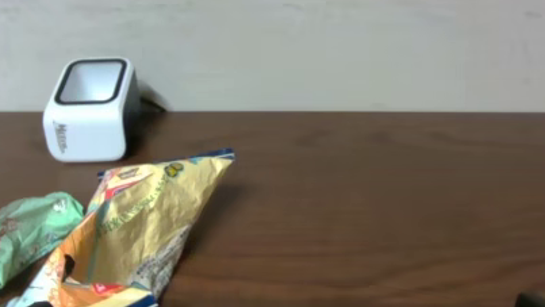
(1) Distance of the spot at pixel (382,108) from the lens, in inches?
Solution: 24.1 in.
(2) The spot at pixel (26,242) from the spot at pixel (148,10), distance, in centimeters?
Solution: 34.2 cm.
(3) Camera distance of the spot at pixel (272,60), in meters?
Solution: 0.591 m.
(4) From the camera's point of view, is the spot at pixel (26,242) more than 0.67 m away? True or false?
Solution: False.
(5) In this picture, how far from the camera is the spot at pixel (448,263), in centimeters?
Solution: 33.9 cm.
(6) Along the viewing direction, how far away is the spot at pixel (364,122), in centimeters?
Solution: 57.5 cm.
